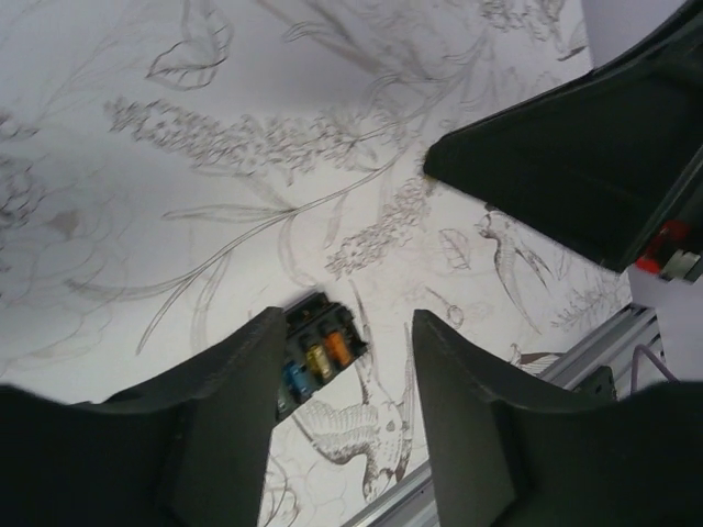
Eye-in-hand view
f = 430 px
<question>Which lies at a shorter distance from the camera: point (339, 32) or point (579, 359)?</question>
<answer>Point (339, 32).</answer>
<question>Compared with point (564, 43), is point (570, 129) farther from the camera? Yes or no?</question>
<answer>No.</answer>
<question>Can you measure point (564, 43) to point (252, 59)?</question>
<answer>Approximately 458 millimetres.</answer>
